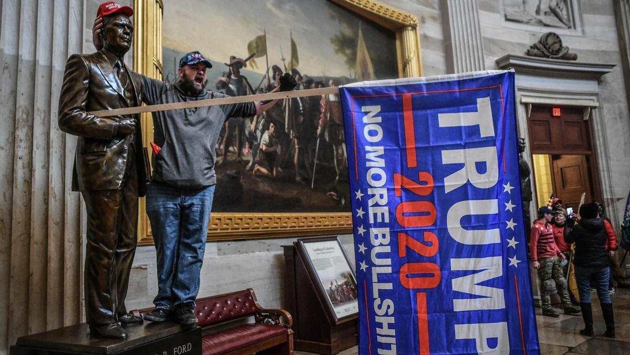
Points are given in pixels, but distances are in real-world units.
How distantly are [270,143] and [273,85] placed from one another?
802 millimetres

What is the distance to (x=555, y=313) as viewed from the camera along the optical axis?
660 cm

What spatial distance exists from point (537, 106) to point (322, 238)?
19.8 ft

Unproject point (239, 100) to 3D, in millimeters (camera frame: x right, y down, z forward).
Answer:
(-423, -433, 2527)

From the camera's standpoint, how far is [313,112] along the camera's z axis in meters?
6.29

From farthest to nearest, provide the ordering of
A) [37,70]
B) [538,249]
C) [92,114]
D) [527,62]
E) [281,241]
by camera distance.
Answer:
[527,62] → [538,249] → [281,241] → [37,70] → [92,114]

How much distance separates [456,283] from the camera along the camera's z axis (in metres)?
2.51

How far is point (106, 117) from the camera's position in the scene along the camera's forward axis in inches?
100

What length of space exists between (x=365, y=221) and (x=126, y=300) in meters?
2.74

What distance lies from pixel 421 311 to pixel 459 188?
2.37ft

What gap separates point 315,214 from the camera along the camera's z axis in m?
5.98

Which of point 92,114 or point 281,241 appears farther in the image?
point 281,241

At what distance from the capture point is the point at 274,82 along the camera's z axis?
234 inches

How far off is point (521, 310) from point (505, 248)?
0.33m

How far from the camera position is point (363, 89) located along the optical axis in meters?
2.70

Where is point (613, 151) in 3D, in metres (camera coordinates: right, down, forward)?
(6.31, -0.56, 9.52)

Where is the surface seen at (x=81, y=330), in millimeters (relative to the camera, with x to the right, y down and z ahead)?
(-1367, 893, 2633)

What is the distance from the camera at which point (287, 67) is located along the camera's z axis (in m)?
6.09

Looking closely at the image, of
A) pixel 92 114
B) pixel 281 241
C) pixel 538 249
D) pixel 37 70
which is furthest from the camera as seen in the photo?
pixel 538 249

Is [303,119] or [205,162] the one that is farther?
[303,119]

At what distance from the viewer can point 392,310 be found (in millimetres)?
2514

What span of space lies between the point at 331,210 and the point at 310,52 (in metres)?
2.27
